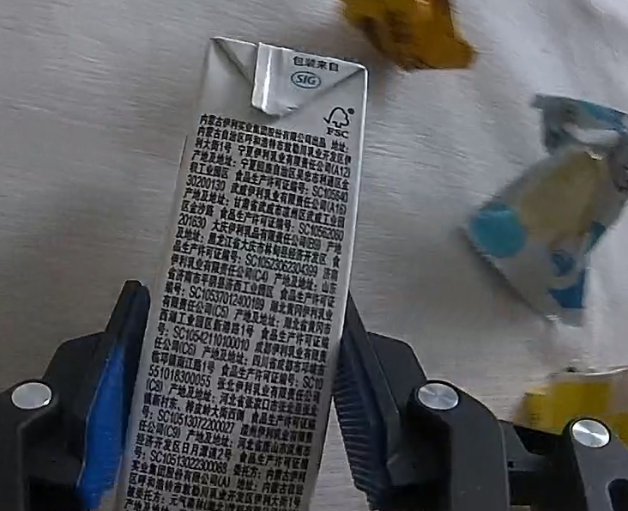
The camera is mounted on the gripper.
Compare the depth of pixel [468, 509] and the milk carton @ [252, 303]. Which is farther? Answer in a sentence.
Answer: The milk carton @ [252, 303] is further.
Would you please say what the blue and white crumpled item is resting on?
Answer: It is resting on a white cloth-like surface.
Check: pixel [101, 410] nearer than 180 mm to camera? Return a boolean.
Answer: True
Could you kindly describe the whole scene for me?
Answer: A carton covered in small printed Chinese text sits between two black gripper fingers over a white, cloth-like surface. To the right are a crumpled blue and white packet and, lower down, a partly visible yellow item. Another crumpled item, orange-yellow in colour, is at the top edge.
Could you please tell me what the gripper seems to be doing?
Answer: It seems to be grasping a drink carton, or about to pick it up.
